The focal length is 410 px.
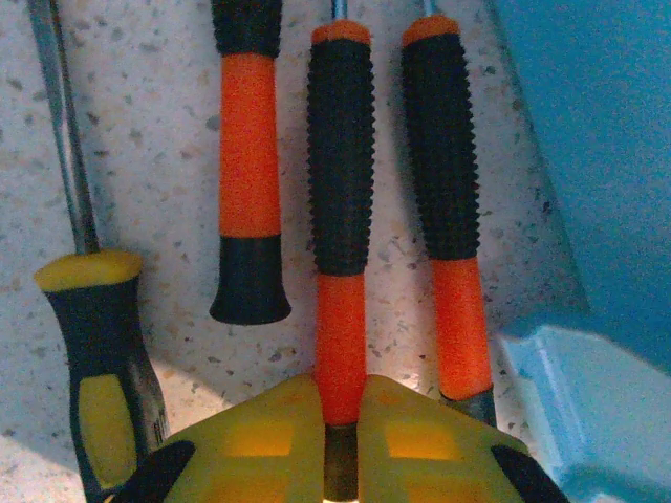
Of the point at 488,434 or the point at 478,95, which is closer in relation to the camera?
the point at 488,434

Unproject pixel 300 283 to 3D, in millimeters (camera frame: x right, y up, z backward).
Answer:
(-8, -7, -90)

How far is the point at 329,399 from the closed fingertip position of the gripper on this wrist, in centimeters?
1.2

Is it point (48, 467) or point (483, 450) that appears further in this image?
point (48, 467)

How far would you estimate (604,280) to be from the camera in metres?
0.09

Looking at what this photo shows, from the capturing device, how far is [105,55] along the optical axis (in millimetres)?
76

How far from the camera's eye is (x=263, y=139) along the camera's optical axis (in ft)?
0.24

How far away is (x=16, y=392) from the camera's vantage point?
0.280ft

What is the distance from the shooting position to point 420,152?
0.08 meters

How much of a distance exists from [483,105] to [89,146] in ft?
0.27

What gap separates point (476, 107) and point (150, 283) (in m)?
0.08

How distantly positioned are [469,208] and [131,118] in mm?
69

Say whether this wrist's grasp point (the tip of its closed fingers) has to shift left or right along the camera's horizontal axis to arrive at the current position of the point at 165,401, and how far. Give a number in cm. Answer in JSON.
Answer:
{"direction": "left", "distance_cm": 3.9}

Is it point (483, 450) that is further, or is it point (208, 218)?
point (208, 218)

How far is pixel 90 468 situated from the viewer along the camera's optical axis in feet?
0.25

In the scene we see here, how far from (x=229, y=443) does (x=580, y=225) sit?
81 millimetres

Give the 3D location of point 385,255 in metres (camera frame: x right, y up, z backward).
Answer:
(0.011, -0.001, -0.092)

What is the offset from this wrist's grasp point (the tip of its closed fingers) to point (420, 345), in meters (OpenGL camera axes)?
(0.019, 0.012, -0.004)

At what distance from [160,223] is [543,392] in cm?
8.9

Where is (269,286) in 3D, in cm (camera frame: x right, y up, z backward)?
(-1.2, -0.7, -7.8)

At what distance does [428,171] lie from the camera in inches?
3.24

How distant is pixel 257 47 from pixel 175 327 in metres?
0.06

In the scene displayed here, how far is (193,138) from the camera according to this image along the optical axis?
0.08 meters

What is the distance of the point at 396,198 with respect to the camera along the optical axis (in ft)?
0.29
